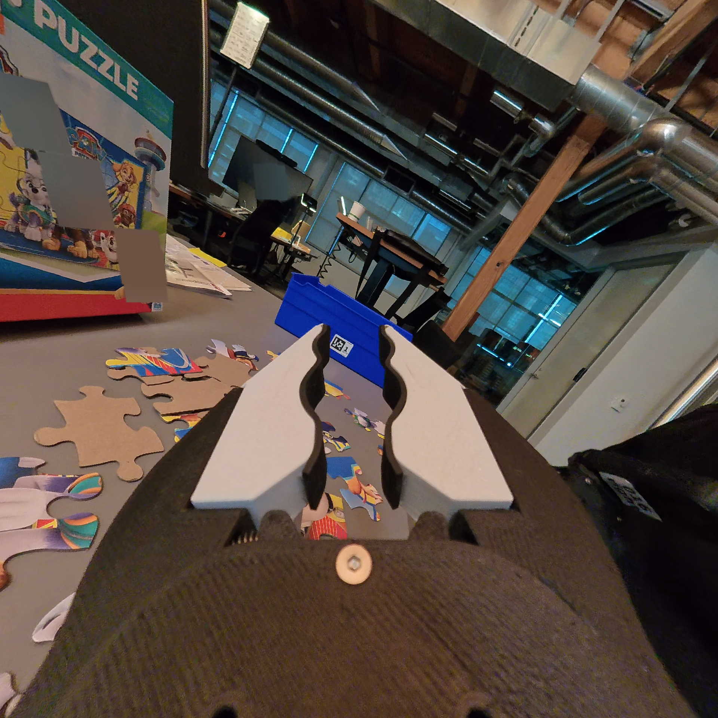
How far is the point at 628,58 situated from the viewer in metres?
2.262

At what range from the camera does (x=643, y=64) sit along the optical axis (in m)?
2.084

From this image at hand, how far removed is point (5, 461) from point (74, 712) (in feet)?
0.586

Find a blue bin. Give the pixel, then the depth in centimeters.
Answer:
[310,307], 55.6 centimeters

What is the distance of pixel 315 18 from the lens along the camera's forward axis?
3730mm

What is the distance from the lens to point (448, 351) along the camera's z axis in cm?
273.7

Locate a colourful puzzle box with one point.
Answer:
(79, 150)

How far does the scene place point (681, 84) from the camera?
88.69 inches

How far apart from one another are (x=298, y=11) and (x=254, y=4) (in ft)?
2.710

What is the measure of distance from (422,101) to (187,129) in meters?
4.884

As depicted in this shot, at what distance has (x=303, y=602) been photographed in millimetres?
46

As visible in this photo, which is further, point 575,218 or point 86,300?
point 575,218

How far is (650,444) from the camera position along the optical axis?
269 mm

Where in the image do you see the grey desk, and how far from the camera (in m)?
(58, 357), 0.224 m

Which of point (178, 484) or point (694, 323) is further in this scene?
point (694, 323)

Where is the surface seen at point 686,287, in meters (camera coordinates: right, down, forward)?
(2.623, -0.573, 2.411)

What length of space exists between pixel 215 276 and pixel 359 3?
14.225ft

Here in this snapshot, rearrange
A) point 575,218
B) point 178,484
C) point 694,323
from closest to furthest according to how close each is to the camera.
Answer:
1. point 178,484
2. point 694,323
3. point 575,218

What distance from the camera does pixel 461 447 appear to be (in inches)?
2.98

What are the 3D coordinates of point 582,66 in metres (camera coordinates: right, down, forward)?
(1.475, -1.935, 1.992)
